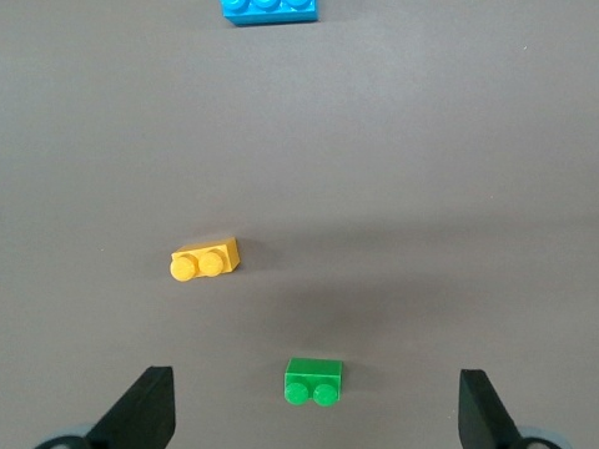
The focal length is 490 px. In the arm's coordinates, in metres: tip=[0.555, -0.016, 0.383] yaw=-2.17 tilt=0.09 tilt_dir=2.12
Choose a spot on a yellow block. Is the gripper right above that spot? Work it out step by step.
Yellow block: at (205, 262)
Spot straight below the gripper: (352, 194)
Offset right in the picture ~ -0.157 m
Offset up in the picture ~ -0.063 m
Picture right, in the arm's axes = (cos(yaw), sin(yaw)) = (cos(-2.17), sin(-2.17)) = (-0.564, -0.826)
Picture up, in the arm's axes = (-sin(yaw), cos(yaw)) = (0.826, -0.564)
Move = offset right * picture right + offset up * picture up = -0.157 * (-0.564, -0.826) + (-0.063) * (0.826, -0.564) = (0.037, 0.165) m
Goal = tip + move = (0.555, -0.016) + (0.037, 0.165) = (0.592, 0.149) m
Length of the move = sqrt(0.037**2 + 0.165**2) = 0.169 m
Lined up (within 0.02 m)? 0.169 >= 0.02, so no
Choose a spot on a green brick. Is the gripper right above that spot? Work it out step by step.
Green brick: at (313, 381)
Spot straight below the gripper: (352, 194)
Offset right in the picture ~ -0.046 m
Offset up in the picture ~ -0.204 m
Picture right, in the arm's axes = (cos(yaw), sin(yaw)) = (cos(-2.17), sin(-2.17)) = (-0.564, -0.826)
Picture up, in the arm's axes = (-sin(yaw), cos(yaw)) = (0.826, -0.564)
Move = offset right * picture right + offset up * picture up = -0.046 * (-0.564, -0.826) + (-0.204) * (0.826, -0.564) = (-0.143, 0.153) m
Goal = tip + move = (0.555, -0.016) + (-0.143, 0.153) = (0.412, 0.137) m
Length of the move = sqrt((-0.143)**2 + 0.153**2) = 0.209 m
Lined up (within 0.02 m)? 0.209 >= 0.02, so no
